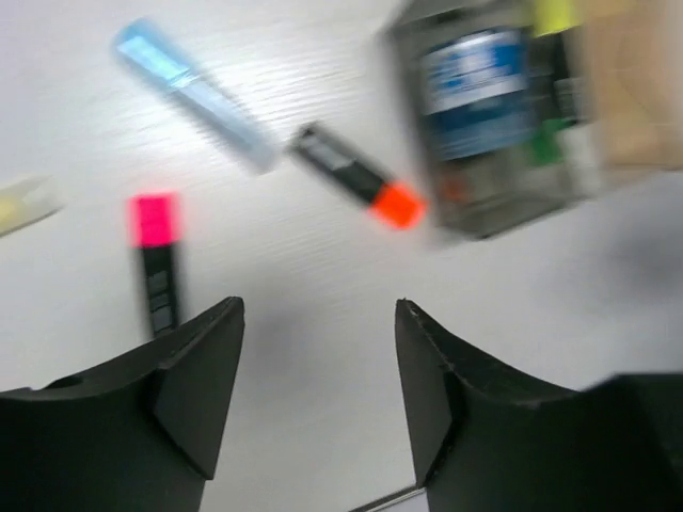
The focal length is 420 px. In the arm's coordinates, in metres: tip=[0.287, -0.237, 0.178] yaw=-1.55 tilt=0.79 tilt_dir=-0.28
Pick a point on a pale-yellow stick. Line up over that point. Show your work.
Pale-yellow stick: at (21, 203)
Where the gripper would land: (266, 253)
Offset right in the picture ≈ -0.149 m
Offset up in the picture ≈ 0.037 m
Picture right, in the arm's axes = (cos(yaw), sin(yaw)) = (cos(-1.55), sin(-1.55)) = (0.021, -1.000)
Picture up, in the arm's axes = (-sin(yaw), cos(yaw)) = (1.000, 0.021)
Move = offset right × picture right + offset up × picture up = -0.149 × (0.021, -1.000) + 0.037 × (1.000, 0.021) = (0.034, 0.150) m
Goal = tip + move = (0.287, -0.237) + (0.034, 0.150) = (0.321, -0.087) m
Length of the move = √(0.034² + 0.150²) = 0.154 m
Lined up before the move (within 0.02 m)? 0.154 ≥ 0.02, so no
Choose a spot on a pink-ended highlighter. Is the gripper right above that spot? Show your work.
Pink-ended highlighter: at (158, 251)
Where the gripper would land: (266, 253)
Offset right in the picture ≈ -0.071 m
Offset up in the picture ≈ 0.005 m
Picture right, in the arm's axes = (cos(yaw), sin(yaw)) = (cos(-1.55), sin(-1.55)) = (0.021, -1.000)
Picture up, in the arm's axes = (-sin(yaw), cos(yaw)) = (1.000, 0.021)
Move = offset right × picture right + offset up × picture up = -0.071 × (0.021, -1.000) + 0.005 × (1.000, 0.021) = (0.004, 0.071) m
Goal = tip + move = (0.287, -0.237) + (0.004, 0.071) = (0.291, -0.166) m
Length of the move = √(0.004² + 0.071²) = 0.071 m
Lined up (within 0.02 m)? 0.071 ≥ 0.02, so no
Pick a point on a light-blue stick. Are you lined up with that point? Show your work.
Light-blue stick: at (197, 91)
Where the gripper would land: (266, 253)
Offset right in the picture ≈ -0.042 m
Offset up in the picture ≈ 0.108 m
Picture right, in the arm's axes = (cos(yaw), sin(yaw)) = (cos(-1.55), sin(-1.55)) = (0.021, -1.000)
Picture up, in the arm's axes = (-sin(yaw), cos(yaw)) = (1.000, 0.021)
Move = offset right × picture right + offset up × picture up = -0.042 × (0.021, -1.000) + 0.108 × (1.000, 0.021) = (0.107, 0.044) m
Goal = tip + move = (0.287, -0.237) + (0.107, 0.044) = (0.394, -0.193) m
Length of the move = √(0.107² + 0.044²) = 0.116 m
Lined up (within 0.02 m)? 0.116 ≥ 0.02, so no
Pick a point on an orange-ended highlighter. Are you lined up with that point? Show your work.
Orange-ended highlighter: at (352, 176)
Where the gripper would land: (266, 253)
Offset right in the picture ≈ 0.061 m
Offset up in the picture ≈ 0.055 m
Picture right, in the arm's axes = (cos(yaw), sin(yaw)) = (cos(-1.55), sin(-1.55)) = (0.021, -1.000)
Picture up, in the arm's axes = (-sin(yaw), cos(yaw)) = (1.000, 0.021)
Move = offset right × picture right + offset up × picture up = 0.061 × (0.021, -1.000) + 0.055 × (1.000, 0.021) = (0.056, -0.060) m
Goal = tip + move = (0.287, -0.237) + (0.056, -0.060) = (0.343, -0.297) m
Length of the move = √(0.056² + (-0.060)²) = 0.082 m
Lined up (within 0.02 m)? 0.082 ≥ 0.02, so no
